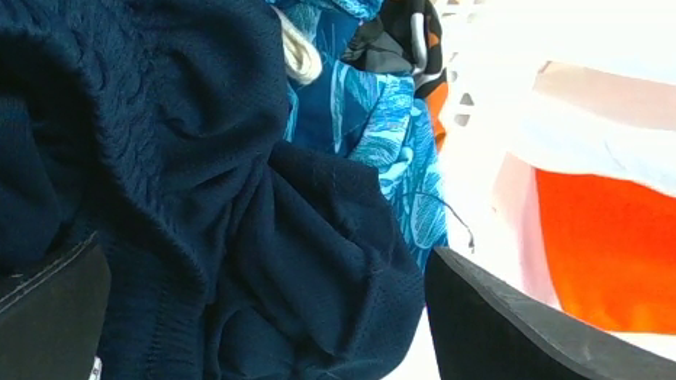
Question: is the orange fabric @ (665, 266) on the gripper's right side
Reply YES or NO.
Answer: YES

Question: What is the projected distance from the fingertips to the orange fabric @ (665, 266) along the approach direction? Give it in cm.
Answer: Approx. 10.4 cm

